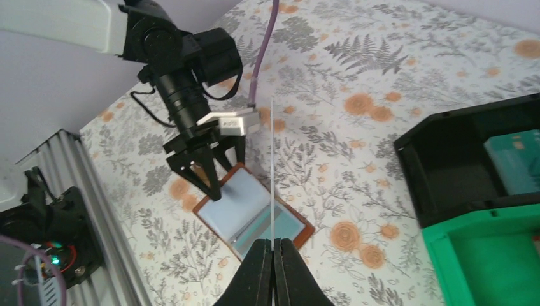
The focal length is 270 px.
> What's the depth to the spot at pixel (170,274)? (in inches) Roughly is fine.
16 inches
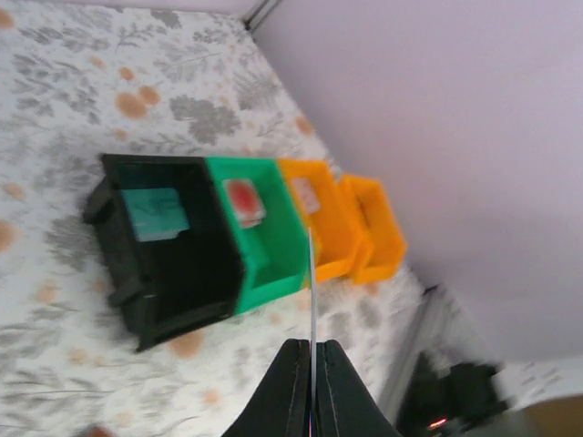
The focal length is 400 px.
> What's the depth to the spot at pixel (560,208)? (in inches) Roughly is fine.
28 inches
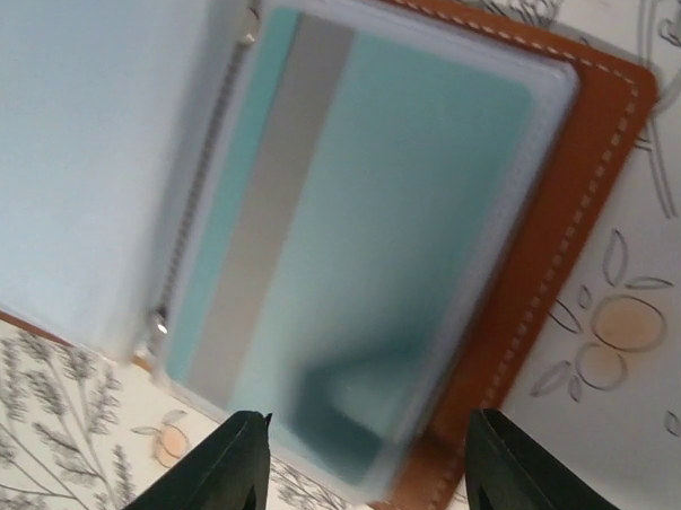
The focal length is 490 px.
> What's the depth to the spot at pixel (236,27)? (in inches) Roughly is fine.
4 inches
